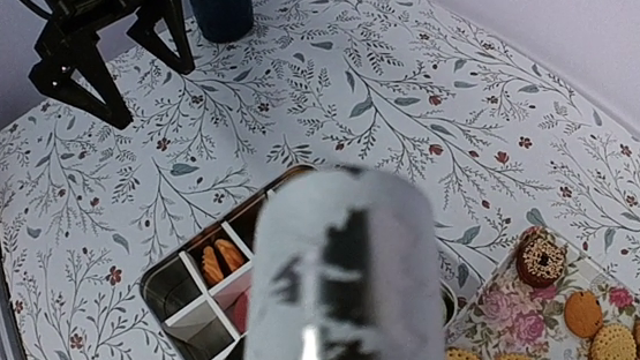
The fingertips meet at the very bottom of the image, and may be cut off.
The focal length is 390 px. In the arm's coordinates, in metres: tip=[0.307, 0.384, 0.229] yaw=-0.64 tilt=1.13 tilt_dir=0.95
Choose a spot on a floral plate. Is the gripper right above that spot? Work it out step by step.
Floral plate: at (513, 316)
Spot straight below the gripper: (331, 351)
Error right in the picture ≈ 0.144 m
Error up in the picture ≈ 0.052 m
Picture right, in the arm's axes = (cos(yaw), sin(yaw)) = (cos(-0.64), sin(-0.64)) = (0.802, -0.597)
Picture up, in the arm's axes = (-sin(yaw), cos(yaw)) = (0.597, 0.802)
Move = error right × picture right + error up × picture up = 0.144 × (0.802, -0.597) + 0.052 × (0.597, 0.802) = (0.147, -0.044) m
Goal = tip + move = (0.307, 0.384) + (0.147, -0.044) = (0.454, 0.340) m
Distance to move = √(0.147² + (-0.044)²) = 0.153 m
Lined up (within 0.02 m)? 0.153 ≥ 0.02, so no
